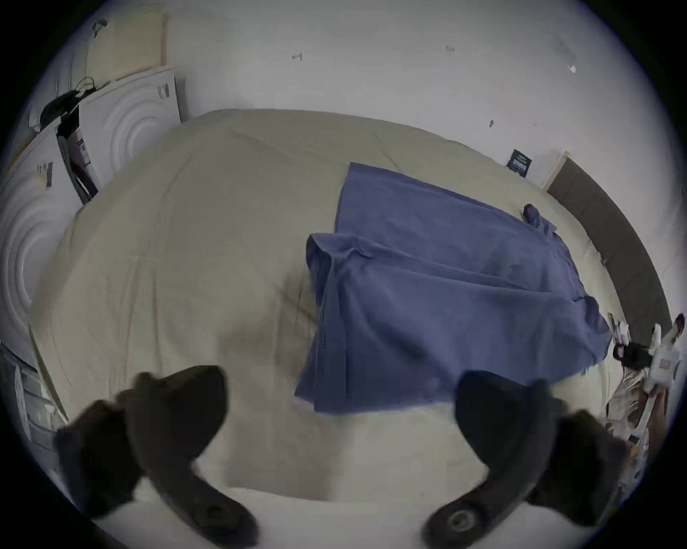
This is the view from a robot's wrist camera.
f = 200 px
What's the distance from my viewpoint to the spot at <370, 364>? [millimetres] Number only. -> 148
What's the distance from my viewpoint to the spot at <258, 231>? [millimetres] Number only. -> 215
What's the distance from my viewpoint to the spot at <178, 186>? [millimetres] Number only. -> 253
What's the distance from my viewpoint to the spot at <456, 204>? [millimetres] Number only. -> 318
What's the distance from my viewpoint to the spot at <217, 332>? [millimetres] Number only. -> 148
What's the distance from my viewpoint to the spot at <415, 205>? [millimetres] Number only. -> 288
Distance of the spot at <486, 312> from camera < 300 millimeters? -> yep
